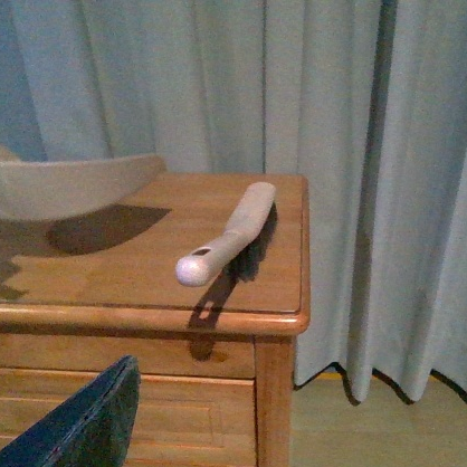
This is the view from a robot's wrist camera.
Please report the left/right offset of the brush at (225, 237) from the gripper. In inches, please. 2.3in left
